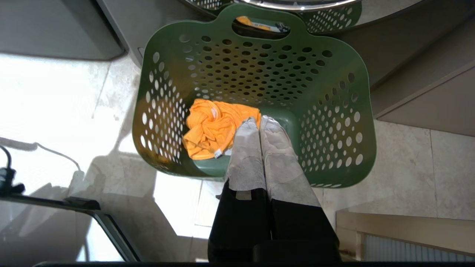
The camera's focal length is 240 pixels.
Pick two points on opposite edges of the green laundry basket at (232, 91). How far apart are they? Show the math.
Real span: about 38.8 cm
Opposite edges: (139, 85), (369, 101)
Span in pixels = sqrt((369 - 139)^2 + (101 - 85)^2) = 231 px
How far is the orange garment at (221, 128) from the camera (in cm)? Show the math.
Real span: about 14.7 cm
Opposite edges: (217, 156), (225, 103)
Span in pixels = sqrt((225 - 217)^2 + (156 - 103)^2) = 54 px
Distance from the camera = focal length * real span / span in pixels = 240 * 14.7 / 54 = 65.3 cm
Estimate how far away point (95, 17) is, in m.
0.55
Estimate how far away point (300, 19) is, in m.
0.37
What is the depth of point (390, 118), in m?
0.69
